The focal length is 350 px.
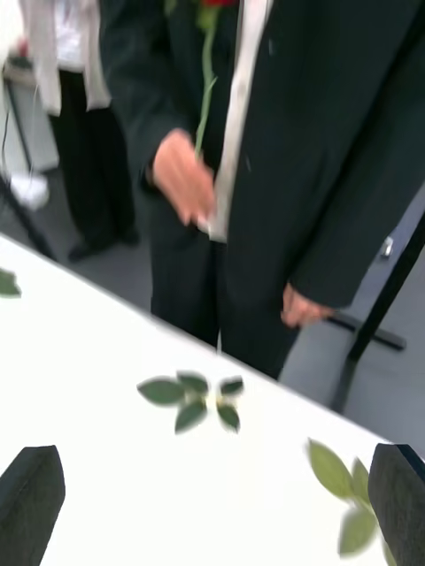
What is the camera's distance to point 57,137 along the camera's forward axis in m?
1.47

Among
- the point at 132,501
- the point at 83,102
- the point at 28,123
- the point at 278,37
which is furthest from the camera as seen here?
the point at 28,123

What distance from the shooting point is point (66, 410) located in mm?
471

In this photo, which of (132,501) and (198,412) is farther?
(198,412)

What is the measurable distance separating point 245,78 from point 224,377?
39.6 cm

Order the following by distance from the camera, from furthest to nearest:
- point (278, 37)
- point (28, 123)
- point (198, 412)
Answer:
1. point (28, 123)
2. point (198, 412)
3. point (278, 37)

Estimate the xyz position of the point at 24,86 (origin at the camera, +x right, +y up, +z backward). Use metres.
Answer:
(-1.133, 1.224, -2.123)

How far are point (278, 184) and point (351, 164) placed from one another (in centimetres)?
8.3

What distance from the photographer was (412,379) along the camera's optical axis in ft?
4.59

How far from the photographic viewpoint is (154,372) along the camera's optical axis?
526mm

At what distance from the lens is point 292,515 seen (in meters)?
0.40

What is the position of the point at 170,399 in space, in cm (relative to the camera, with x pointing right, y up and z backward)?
(-5.3, -16.4, -49.4)

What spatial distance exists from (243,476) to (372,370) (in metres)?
1.19

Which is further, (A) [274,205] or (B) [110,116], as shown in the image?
(B) [110,116]

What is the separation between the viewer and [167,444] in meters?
0.45

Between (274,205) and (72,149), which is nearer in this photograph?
(274,205)

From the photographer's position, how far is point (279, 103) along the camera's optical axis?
1.179ft

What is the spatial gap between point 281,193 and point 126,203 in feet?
4.77

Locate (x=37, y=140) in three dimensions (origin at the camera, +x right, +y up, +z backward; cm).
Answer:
(-116.1, 98.4, -235.1)

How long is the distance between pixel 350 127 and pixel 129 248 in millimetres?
1688

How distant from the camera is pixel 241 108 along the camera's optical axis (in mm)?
386

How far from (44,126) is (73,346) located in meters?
2.32

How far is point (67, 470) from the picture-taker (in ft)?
1.36
